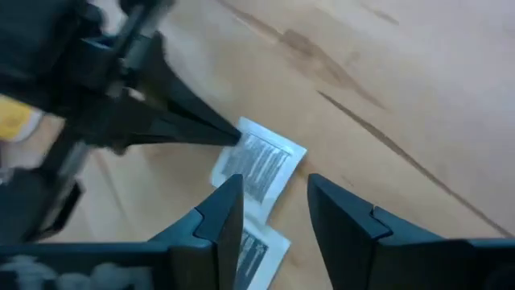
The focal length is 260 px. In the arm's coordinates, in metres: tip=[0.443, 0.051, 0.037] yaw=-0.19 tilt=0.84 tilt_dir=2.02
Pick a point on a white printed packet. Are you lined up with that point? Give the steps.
White printed packet: at (265, 156)
Spot straight below the gripper: (319, 195)
Error right in the image ≈ -0.031 m
Error up in the image ≈ 0.026 m
Image right, in the arm's axes = (cos(yaw), sin(yaw)) = (cos(-0.19), sin(-0.19)) = (0.982, -0.189)
Image up, in the arm's axes = (-sin(yaw), cos(yaw)) = (0.189, 0.982)
Move = error right × image right + error up × image up = -0.031 × (0.982, -0.189) + 0.026 × (0.189, 0.982) = (-0.026, 0.031) m
New position = tip + move = (0.443, 0.051) + (-0.026, 0.031) = (0.417, 0.082) m
Length of the move = √((-0.026)² + 0.031²) = 0.040 m
Lined up (within 0.02 m)? 0.040 ≥ 0.02, so no
